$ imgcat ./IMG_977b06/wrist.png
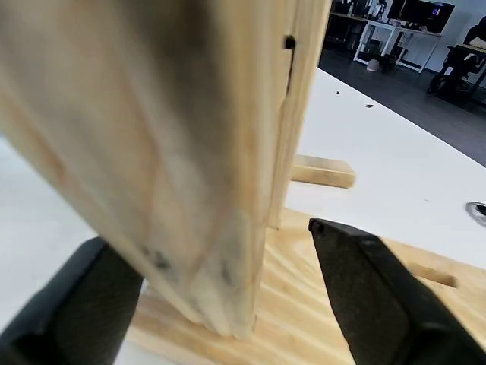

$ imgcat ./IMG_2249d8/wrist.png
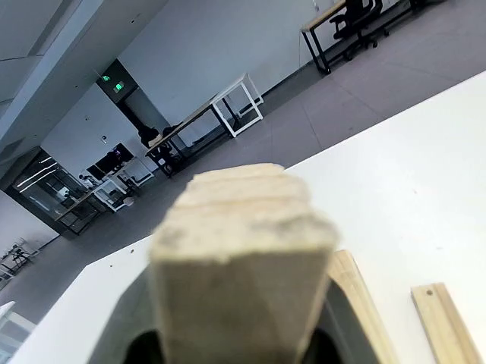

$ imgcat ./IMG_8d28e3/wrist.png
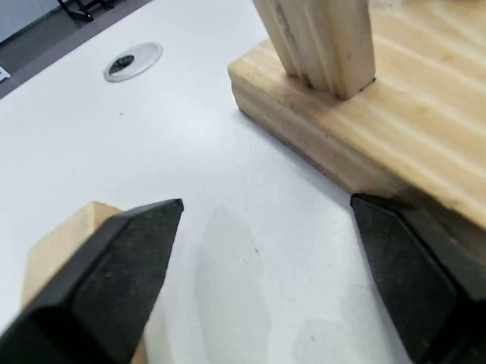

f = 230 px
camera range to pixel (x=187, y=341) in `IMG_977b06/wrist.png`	4.8 inches.
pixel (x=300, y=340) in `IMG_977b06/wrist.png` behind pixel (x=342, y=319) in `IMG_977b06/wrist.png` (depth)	2.3 inches.
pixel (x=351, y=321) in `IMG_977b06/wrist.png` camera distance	2.7 inches.
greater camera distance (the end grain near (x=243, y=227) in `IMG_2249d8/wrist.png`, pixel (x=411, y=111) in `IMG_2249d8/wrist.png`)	Pixel (x=411, y=111) in `IMG_2249d8/wrist.png`.
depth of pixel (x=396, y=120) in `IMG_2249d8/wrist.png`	14.7 inches.
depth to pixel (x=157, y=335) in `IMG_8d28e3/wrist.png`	3.7 inches.
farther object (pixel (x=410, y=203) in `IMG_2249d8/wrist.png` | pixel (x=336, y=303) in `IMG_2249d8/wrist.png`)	Pixel (x=410, y=203) in `IMG_2249d8/wrist.png`.
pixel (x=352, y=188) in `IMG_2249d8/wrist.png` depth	13.1 inches.
